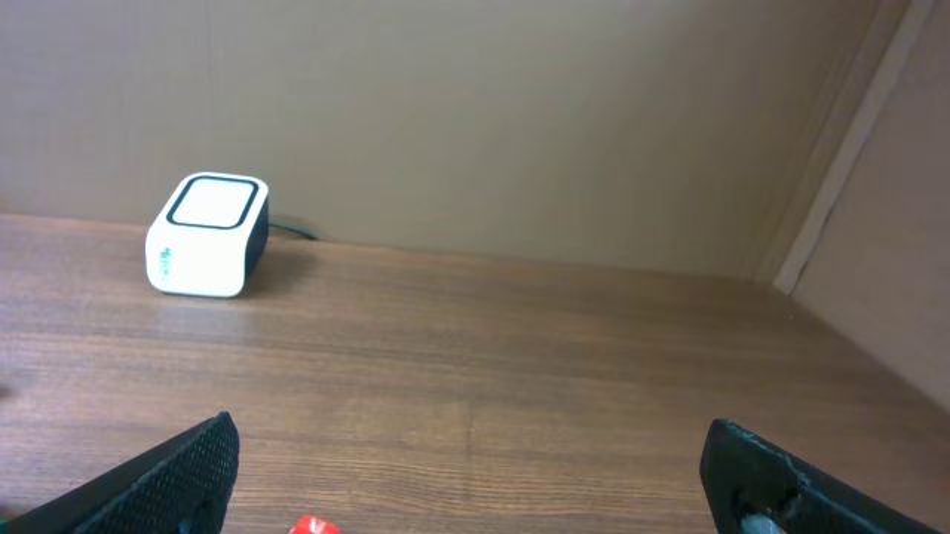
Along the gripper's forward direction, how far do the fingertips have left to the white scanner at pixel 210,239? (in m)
~0.346 m.

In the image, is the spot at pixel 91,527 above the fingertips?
No.

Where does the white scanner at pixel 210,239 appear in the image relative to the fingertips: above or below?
Above.

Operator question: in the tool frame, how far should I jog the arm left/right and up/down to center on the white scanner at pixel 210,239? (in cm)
Left 24.8 cm, then down 9.4 cm.

